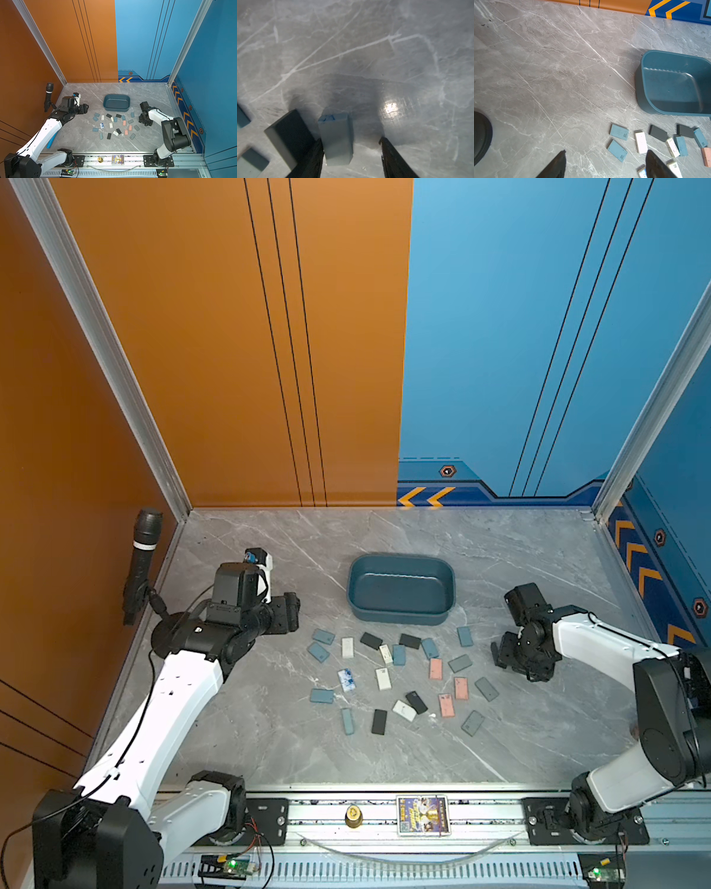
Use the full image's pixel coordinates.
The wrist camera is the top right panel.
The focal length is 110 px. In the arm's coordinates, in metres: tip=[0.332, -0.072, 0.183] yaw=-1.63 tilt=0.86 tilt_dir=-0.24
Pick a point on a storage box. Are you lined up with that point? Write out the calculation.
Storage box: at (672, 87)
Where the gripper would land if it went straight down: (592, 146)
Error right in the image ~ 0.247 m
Error up in the image ~ 0.159 m
Image right, in the arm's axes = (cos(yaw), sin(yaw)) = (cos(-1.63), sin(-1.63)) = (-0.059, -0.998)
Image up, in the arm's axes = (-sin(yaw), cos(yaw)) = (0.998, -0.059)
Move = error right * image right + error up * image up = 0.247 * (-0.059, -0.998) + 0.159 * (0.998, -0.059) = (0.144, -0.256) m
Goal = tip + move = (0.332, -0.072) + (0.144, -0.256) = (0.476, -0.328) m
Distance to move = sqrt(0.144**2 + (-0.256)**2) = 0.294 m
Lined up (within 0.02 m)? 0.294 >= 0.02, so no
